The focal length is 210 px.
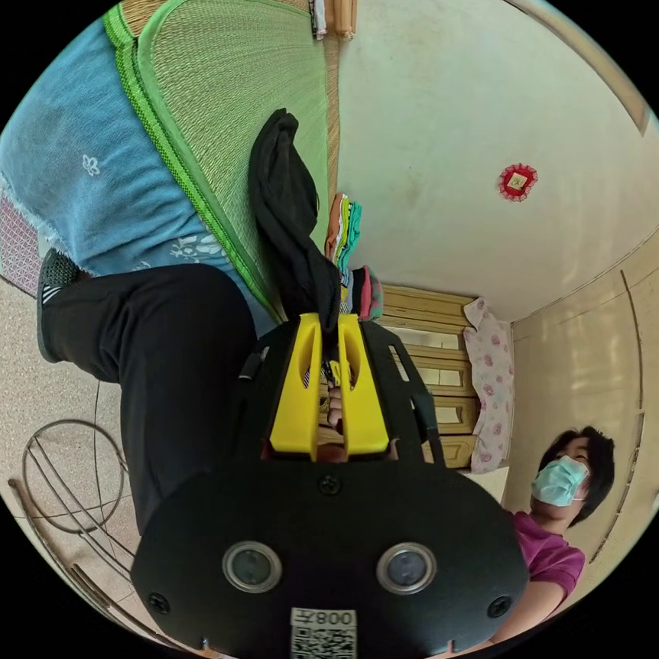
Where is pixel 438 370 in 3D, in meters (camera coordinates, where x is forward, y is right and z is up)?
(2.242, 1.236, -0.470)

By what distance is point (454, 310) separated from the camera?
2.369m

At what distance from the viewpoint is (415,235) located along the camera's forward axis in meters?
1.679

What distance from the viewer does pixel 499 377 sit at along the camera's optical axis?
6.754ft

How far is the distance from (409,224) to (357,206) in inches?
21.02

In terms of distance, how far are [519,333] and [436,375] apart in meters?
2.090

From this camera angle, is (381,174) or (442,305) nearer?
(381,174)

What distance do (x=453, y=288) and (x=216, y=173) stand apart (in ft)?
9.012

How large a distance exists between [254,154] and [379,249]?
1.890m

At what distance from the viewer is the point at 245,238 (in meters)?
0.282

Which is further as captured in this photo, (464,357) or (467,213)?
(464,357)

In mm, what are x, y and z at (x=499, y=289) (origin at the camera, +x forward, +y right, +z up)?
(2137, 2105, 477)

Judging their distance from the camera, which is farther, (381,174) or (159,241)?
(381,174)

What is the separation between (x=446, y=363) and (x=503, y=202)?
1.750 m

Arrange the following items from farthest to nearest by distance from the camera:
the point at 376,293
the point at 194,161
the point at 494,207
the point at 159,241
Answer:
the point at 376,293 → the point at 494,207 → the point at 159,241 → the point at 194,161

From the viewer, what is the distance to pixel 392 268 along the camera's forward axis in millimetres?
2229

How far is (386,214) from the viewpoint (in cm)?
152.2

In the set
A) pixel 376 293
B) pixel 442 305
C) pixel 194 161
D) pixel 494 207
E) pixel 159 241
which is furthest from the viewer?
pixel 442 305

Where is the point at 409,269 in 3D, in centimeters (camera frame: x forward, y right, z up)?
(218.3, 86.8, 64.6)

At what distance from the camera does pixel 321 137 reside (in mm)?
636

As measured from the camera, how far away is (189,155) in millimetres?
139

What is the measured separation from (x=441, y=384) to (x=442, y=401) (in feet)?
0.623

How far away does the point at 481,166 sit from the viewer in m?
0.902
